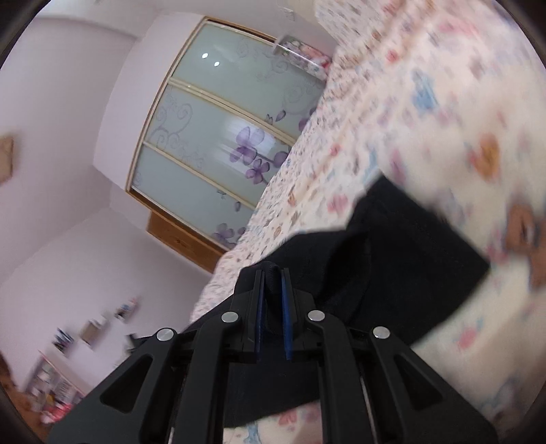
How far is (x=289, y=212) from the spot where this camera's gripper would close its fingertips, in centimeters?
34.4

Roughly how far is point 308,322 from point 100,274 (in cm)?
342.3

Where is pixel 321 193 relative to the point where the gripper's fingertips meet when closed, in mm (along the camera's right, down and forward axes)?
(78, -85, 213)

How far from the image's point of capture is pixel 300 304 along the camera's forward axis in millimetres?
83

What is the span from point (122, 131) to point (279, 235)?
286.1cm

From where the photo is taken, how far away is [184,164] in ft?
7.39

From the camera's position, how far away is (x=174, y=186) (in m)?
2.40

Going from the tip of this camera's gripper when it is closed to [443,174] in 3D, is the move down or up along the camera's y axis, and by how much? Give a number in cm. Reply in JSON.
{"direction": "up", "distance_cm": 6.3}

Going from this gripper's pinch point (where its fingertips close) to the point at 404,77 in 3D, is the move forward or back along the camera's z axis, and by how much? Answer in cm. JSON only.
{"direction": "forward", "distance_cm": 3.8}

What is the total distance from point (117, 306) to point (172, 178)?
1907 mm

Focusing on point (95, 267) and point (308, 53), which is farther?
point (95, 267)

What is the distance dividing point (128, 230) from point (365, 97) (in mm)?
4094

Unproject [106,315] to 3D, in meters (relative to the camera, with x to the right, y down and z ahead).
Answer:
(-2.157, 1.211, 1.883)

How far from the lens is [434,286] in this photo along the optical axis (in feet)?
0.25

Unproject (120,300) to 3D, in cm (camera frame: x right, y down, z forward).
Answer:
(-212.2, 108.2, 221.7)

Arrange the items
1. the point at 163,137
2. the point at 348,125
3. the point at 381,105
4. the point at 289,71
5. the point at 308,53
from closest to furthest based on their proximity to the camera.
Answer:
the point at 381,105 → the point at 348,125 → the point at 308,53 → the point at 289,71 → the point at 163,137

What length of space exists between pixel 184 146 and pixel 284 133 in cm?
113.5

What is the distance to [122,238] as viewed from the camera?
300.6 cm

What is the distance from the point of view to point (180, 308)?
276.1 cm

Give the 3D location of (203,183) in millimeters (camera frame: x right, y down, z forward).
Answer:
(-817, -454, 2334)

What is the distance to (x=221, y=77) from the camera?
1782mm

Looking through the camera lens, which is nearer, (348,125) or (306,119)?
(348,125)

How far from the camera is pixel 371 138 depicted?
0.734ft

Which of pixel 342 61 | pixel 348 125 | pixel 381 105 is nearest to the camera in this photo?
pixel 381 105

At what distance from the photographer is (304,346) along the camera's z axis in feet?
0.20

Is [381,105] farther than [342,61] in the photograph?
No

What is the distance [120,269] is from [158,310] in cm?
89.5
